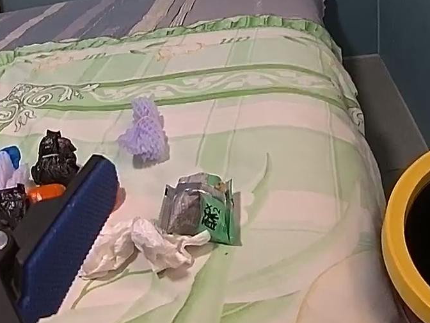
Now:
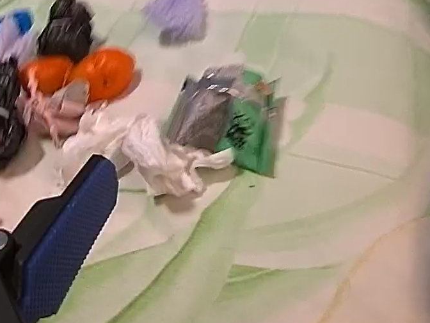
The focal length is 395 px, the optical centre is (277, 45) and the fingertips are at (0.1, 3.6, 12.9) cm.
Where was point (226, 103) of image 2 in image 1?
[199, 199]
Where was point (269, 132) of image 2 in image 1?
[231, 216]
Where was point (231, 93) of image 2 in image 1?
[201, 192]
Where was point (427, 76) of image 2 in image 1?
[345, 159]
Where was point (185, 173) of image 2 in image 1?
[178, 252]
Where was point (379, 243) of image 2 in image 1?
[322, 275]
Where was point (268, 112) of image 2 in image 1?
[229, 202]
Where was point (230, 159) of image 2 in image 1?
[208, 238]
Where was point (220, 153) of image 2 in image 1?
[200, 234]
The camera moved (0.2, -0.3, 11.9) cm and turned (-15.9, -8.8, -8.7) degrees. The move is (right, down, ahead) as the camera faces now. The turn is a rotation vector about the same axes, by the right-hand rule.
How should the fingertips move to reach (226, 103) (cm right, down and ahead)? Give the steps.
Match in image 1: (199, 199)
Lens distortion: too large to triangulate
Estimated depth ≈ 25.9 cm
Right of the camera = (x - centre x) * depth / focal length = (226 - 277) * 25.9 / 395 = -3.3 cm
Down from the camera = (y - centre y) * depth / focal length = (103 - 45) * 25.9 / 395 = 3.8 cm
From the fingertips = (right, down, depth) - fingertips = (-3.3, 3.8, 25.9) - (0.1, 3.6, 12.9) = (-3.4, 0.2, 13.0) cm
Between the fingers? no
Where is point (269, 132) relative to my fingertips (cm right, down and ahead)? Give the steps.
Match in image 1: (231, 216)
Lens distortion: too large to triangulate
Estimated depth ≈ 27.3 cm
Right of the camera = (x - centre x) * depth / focal length = (269 - 277) * 27.3 / 395 = -0.6 cm
Down from the camera = (y - centre y) * depth / focal length = (132 - 45) * 27.3 / 395 = 6.0 cm
From the fingertips = (right, down, depth) - fingertips = (-0.6, 6.0, 27.3) - (0.1, 3.6, 12.9) = (-0.7, 2.4, 14.4) cm
Between the fingers? no
